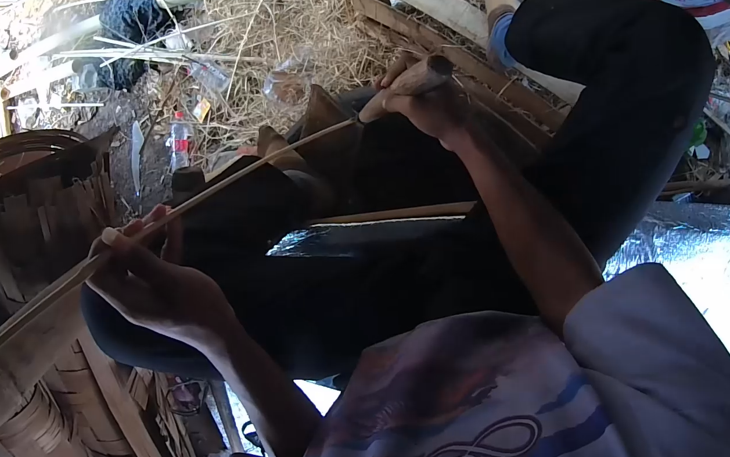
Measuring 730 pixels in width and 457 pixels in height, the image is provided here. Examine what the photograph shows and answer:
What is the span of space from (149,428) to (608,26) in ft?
3.375

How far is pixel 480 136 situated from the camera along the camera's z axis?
14.03 inches

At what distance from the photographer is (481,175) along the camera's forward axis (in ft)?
1.212

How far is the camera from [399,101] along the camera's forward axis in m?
0.383

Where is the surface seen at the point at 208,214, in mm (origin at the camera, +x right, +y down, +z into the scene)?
(-209, -15, 445)

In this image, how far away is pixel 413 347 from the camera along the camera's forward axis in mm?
323

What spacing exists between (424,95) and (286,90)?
654 mm

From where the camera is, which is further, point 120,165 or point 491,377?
point 120,165

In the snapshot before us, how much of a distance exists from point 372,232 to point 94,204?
480 mm

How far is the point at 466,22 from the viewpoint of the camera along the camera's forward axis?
2.092 ft

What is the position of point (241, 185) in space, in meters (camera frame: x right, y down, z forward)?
(-0.176, -0.059, 0.487)

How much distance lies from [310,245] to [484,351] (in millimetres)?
328

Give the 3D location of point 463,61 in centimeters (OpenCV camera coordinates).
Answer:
(21.3, -35.2, 68.2)

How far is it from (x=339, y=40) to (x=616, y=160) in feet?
2.551

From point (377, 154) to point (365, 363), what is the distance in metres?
0.469

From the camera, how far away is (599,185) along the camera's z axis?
0.300 m

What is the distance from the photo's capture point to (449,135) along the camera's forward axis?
37.8 cm

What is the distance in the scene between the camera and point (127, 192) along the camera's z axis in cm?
119.1

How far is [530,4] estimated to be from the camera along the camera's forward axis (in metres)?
0.457
